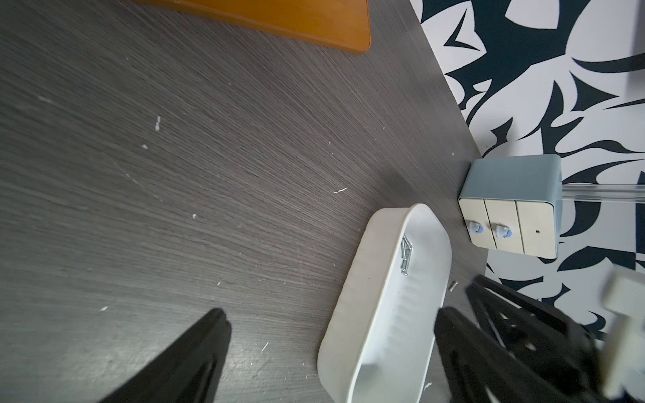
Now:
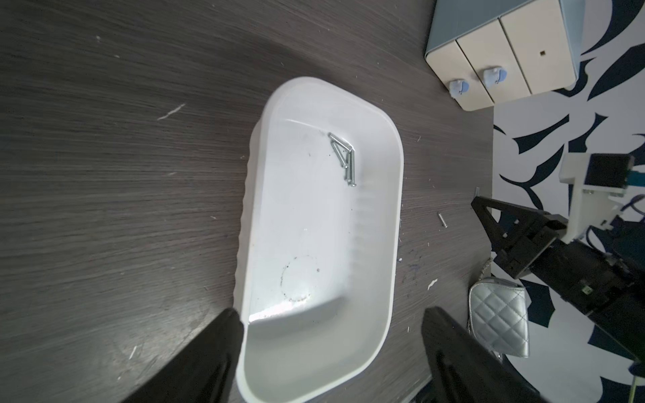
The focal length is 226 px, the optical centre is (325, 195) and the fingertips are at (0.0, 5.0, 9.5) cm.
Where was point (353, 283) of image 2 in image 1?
[387, 355]
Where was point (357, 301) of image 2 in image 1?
[389, 371]
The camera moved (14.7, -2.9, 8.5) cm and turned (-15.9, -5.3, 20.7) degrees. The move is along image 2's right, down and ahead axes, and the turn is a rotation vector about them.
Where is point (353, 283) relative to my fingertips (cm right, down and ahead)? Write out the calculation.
In image 1: (387, 355)
Lens distortion: small
Without the rotation = (387, 355) rotated by (15.9, 5.3, -20.7) degrees = (438, 248)
Parallax in x = 438 - 353 = 85 px
Pixels from centre = 438 - 325 = 113 px
Depth = (focal length × move right - pixels from centre × move ahead) / parallax = (226 × 14.7 - 113 × 8.5) / 85 = (3322.2 - 960.5) / 85 = 2361.7 / 85 = 27.8 cm
Right of the camera ≈ 3.5 cm
Down from the camera ≈ 10.1 cm
Offset = (right, down, depth) - fingertips = (3.5, 10.1, 27.8) - (0.0, 5.0, 9.5) = (3.5, 5.1, 18.3) cm
Would the fingertips close on that exact spot? no
